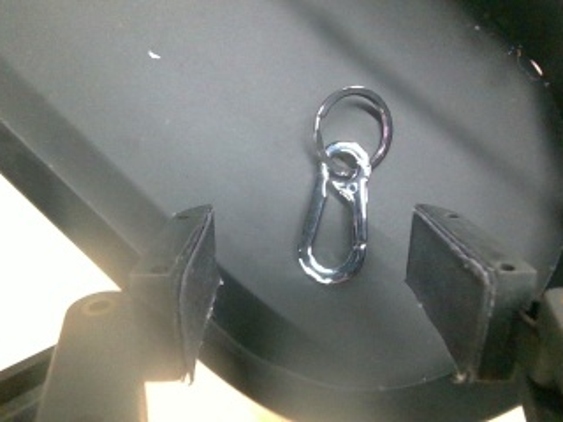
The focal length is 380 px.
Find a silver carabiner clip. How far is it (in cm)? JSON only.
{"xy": [350, 187], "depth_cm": 13.9}
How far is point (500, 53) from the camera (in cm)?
13.9
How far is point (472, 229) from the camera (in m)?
0.085
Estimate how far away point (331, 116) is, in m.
0.140
